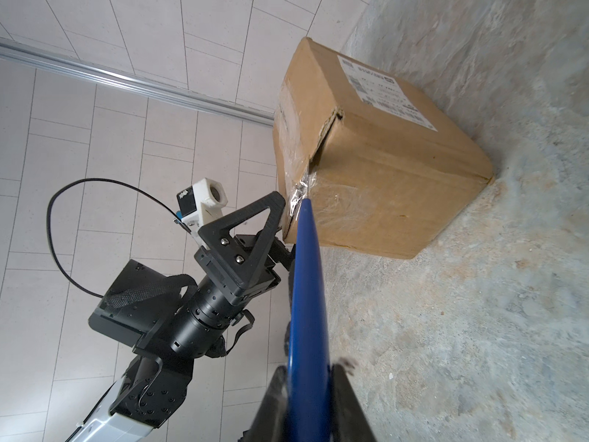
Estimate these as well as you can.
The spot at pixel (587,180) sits 16.2 centimeters from the camera.
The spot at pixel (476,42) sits 25.4 centimeters from the camera.
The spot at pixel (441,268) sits 25.6 centimeters from the camera.
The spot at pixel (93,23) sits 58.3 centimeters from the camera.
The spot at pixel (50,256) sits 62.7 centimeters from the camera.
